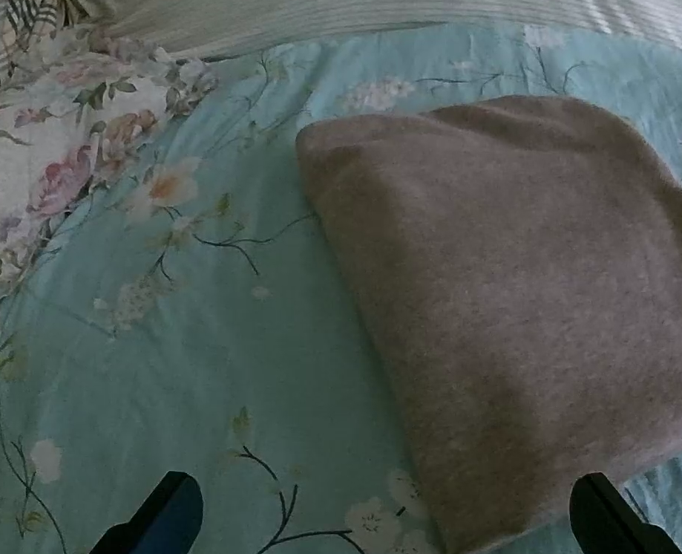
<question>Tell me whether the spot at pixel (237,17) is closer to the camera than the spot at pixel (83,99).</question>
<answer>no</answer>
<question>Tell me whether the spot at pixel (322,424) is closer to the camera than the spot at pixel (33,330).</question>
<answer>yes</answer>
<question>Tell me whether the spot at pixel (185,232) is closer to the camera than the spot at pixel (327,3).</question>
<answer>yes</answer>
